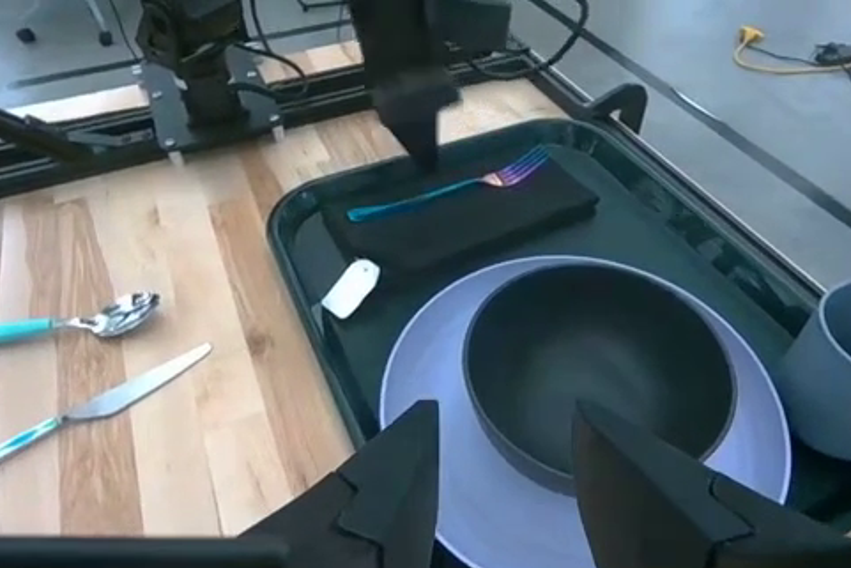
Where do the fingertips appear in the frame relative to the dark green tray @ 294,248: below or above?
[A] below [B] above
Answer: [A]
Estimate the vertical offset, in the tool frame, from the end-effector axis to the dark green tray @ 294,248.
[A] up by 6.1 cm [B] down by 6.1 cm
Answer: [B]
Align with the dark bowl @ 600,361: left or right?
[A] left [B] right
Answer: [B]
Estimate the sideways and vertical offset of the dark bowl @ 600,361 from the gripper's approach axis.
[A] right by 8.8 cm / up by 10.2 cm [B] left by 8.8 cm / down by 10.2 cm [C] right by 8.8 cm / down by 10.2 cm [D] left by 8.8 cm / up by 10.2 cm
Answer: [C]
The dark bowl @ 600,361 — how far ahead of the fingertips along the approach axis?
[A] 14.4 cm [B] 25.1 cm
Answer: [B]
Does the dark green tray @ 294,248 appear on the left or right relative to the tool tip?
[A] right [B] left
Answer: [B]
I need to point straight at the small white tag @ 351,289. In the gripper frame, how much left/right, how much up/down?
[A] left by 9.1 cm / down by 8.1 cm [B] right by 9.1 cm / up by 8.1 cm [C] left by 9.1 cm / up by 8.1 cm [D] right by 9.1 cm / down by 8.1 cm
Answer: [A]
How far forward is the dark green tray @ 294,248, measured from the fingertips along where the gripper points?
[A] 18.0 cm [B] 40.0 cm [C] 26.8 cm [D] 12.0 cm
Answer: [B]
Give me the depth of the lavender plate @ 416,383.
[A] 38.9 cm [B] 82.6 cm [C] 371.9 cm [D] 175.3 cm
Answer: [A]
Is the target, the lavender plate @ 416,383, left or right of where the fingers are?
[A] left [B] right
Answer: [A]
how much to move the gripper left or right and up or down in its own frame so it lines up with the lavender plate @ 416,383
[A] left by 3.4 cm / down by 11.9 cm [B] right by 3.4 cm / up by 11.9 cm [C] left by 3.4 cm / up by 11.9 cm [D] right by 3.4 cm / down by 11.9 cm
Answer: [A]
